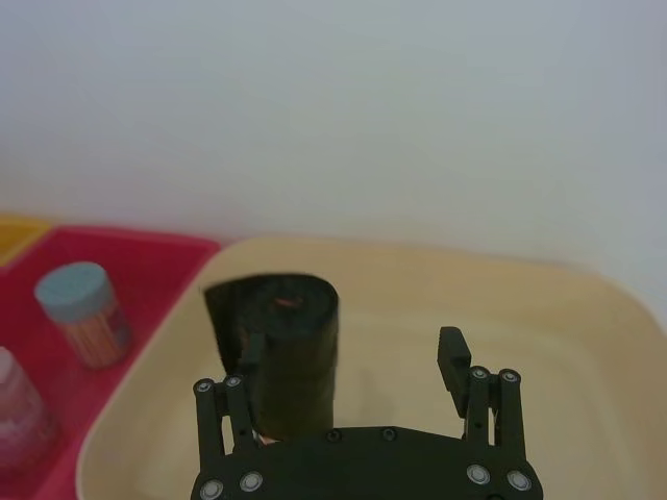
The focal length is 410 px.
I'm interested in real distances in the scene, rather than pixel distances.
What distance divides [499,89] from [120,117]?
0.318 metres

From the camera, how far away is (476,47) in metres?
0.270

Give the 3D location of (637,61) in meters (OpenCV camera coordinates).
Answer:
(0.191, -0.119, 0.257)

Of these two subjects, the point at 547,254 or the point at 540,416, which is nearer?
the point at 540,416

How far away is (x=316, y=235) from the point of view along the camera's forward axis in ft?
1.317

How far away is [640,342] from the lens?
0.959 ft

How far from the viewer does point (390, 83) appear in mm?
297

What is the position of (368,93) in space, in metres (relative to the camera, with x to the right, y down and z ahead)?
(0.025, -0.117, 0.305)

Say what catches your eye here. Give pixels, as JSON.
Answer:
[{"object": "bag", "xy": [293, 338]}]

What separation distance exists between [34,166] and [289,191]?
27.3 centimetres

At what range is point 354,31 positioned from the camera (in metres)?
0.280

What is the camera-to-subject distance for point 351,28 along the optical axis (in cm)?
27.9

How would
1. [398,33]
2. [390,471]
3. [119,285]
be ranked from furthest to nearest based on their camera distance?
[119,285] → [398,33] → [390,471]

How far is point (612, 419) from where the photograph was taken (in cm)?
28.8

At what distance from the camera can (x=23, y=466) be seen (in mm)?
266

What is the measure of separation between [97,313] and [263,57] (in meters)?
0.229

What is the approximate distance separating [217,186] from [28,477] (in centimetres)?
26.1

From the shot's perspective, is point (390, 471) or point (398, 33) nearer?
point (390, 471)
